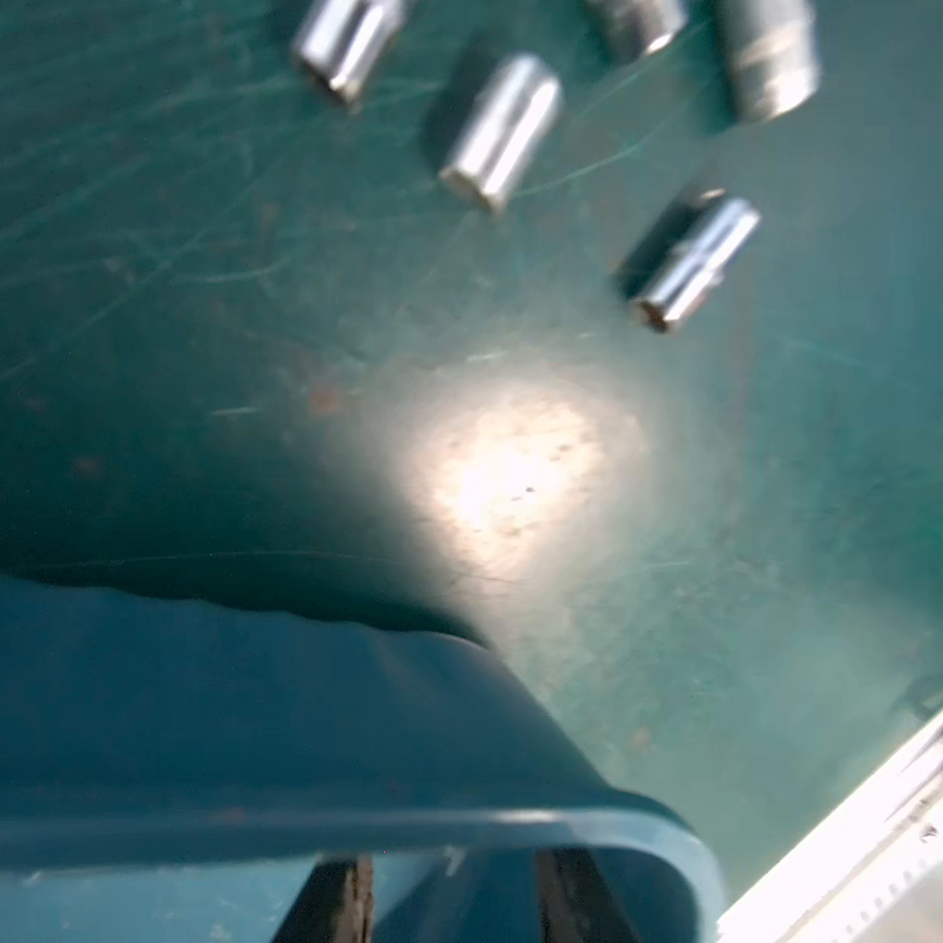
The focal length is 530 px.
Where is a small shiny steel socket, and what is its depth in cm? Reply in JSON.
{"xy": [518, 106], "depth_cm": 9.5}
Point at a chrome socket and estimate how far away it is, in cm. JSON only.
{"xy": [345, 34], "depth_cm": 8.3}
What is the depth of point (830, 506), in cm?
16.8
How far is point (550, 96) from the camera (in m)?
0.10
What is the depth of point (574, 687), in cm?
16.0
